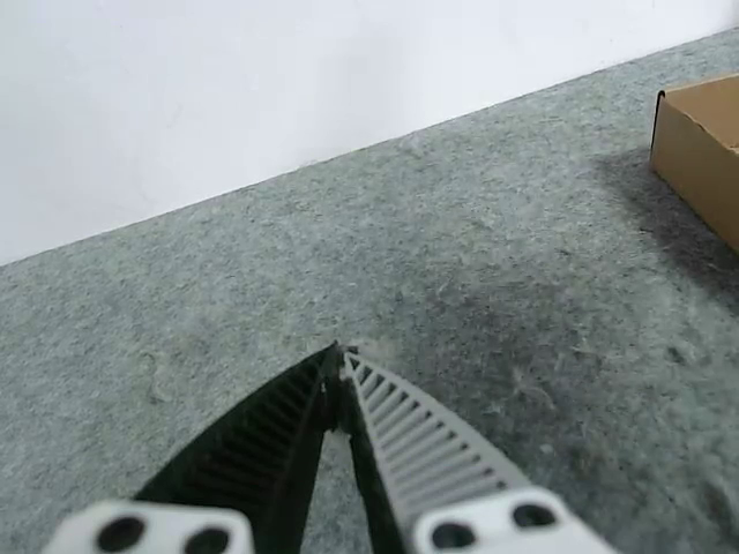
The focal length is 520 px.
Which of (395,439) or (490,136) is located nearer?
(395,439)

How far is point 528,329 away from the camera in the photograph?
0.848ft

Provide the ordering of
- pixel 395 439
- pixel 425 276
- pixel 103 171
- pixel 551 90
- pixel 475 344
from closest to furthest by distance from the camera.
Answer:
pixel 395 439 → pixel 475 344 → pixel 425 276 → pixel 103 171 → pixel 551 90

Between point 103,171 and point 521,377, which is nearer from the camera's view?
point 521,377

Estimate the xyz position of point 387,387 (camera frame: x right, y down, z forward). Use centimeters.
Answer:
(0.4, 2.4, 11.5)

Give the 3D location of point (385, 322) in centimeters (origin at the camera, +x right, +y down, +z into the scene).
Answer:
(0.8, 2.5, 28.5)

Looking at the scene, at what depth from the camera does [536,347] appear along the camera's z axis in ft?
0.82

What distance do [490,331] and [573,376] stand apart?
4.6cm

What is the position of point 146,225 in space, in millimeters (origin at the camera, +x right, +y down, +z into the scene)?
(-187, -44, 436)

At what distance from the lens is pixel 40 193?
1.362 ft

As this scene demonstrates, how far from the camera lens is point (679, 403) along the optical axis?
0.21m

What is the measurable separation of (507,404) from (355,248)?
0.15 meters

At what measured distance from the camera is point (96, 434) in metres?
0.27

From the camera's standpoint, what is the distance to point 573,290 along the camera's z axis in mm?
272

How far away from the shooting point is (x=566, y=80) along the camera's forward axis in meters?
0.47

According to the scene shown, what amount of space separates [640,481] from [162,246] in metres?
0.35

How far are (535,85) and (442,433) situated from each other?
436 millimetres

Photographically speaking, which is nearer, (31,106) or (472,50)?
(31,106)

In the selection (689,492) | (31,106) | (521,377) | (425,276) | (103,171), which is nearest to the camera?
(689,492)

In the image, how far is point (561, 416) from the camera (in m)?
0.22

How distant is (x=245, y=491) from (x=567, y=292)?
22.7 cm

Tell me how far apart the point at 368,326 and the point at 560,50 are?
12.63 inches

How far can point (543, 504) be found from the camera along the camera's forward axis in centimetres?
7.5
